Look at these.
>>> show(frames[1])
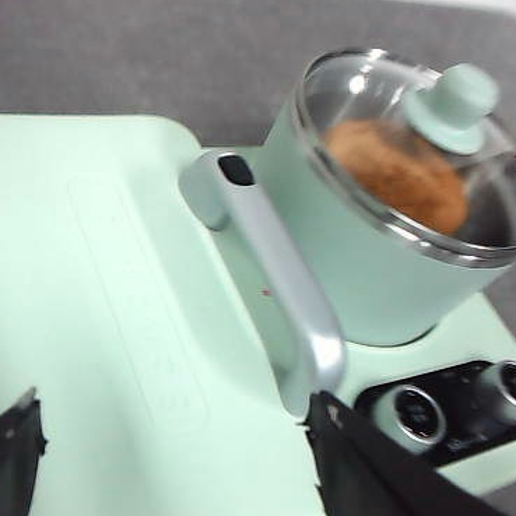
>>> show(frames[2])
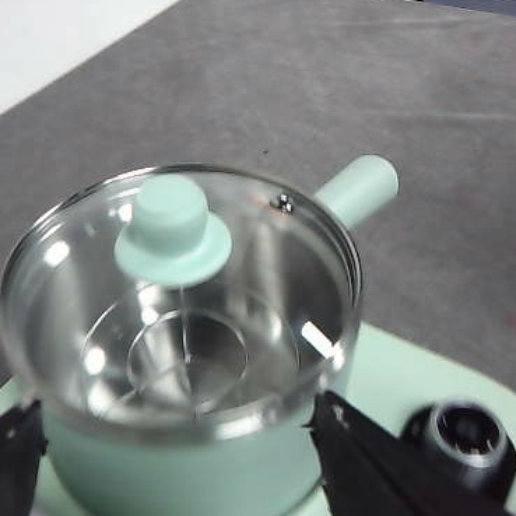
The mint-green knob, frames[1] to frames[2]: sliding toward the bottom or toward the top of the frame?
toward the bottom
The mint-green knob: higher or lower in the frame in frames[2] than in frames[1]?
lower
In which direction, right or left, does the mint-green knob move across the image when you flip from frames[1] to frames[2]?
left
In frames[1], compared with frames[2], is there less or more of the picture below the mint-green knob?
more
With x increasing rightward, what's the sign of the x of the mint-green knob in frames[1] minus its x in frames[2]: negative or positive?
positive
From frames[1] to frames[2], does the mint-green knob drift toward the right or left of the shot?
left
